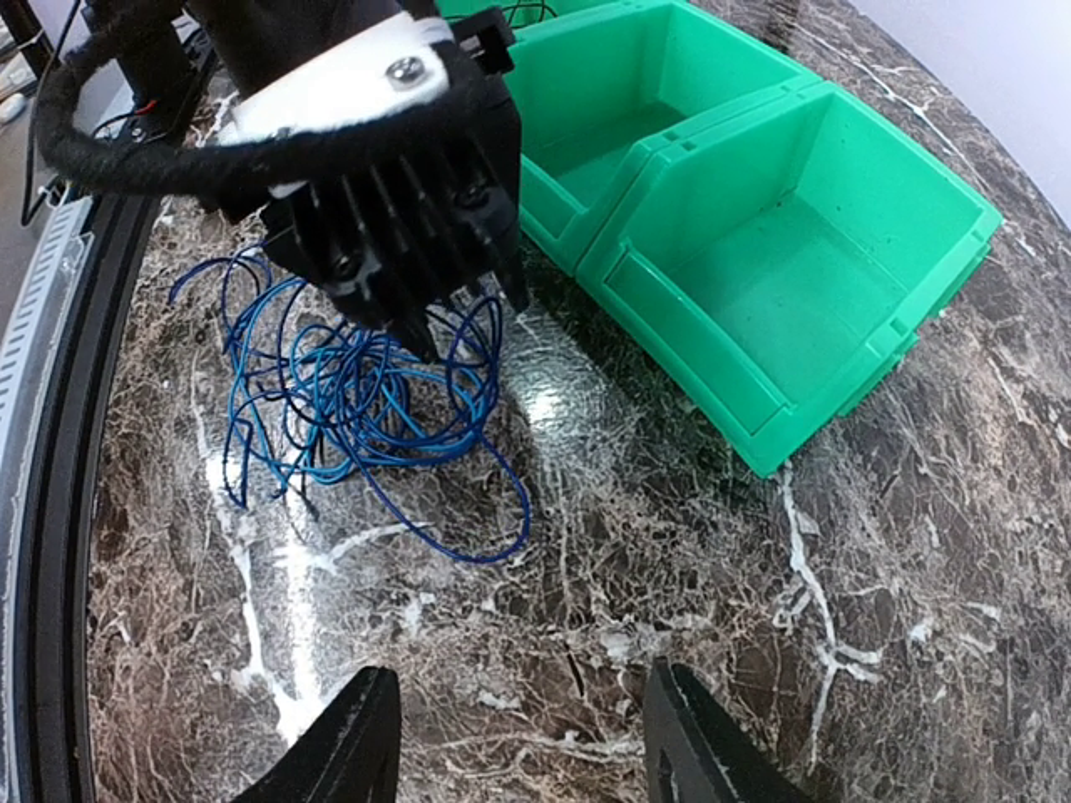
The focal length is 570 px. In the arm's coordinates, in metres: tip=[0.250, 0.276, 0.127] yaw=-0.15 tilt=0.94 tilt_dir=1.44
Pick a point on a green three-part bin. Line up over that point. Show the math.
Green three-part bin: at (757, 225)
Going straight down, the gripper lands at: (528, 692)
Offset right in the image: about 0.130 m
Offset up in the image: about 0.230 m
Image right, in the arm's axes = (cos(yaw), sin(yaw)) = (cos(-0.15), sin(-0.15)) = (0.989, -0.149)
Image up, in the arm's axes = (-sin(yaw), cos(yaw)) = (0.149, 0.989)
Move = offset right * image right + offset up * image up = 0.130 * (0.989, -0.149) + 0.230 * (0.149, 0.989) = (0.163, 0.208) m
Goal = tip + move = (0.250, 0.276) + (0.163, 0.208) = (0.413, 0.484) m
Length of the move = sqrt(0.163^2 + 0.208^2) = 0.264 m
Lined up before moving (within 0.02 m)? 0.264 >= 0.02, so no
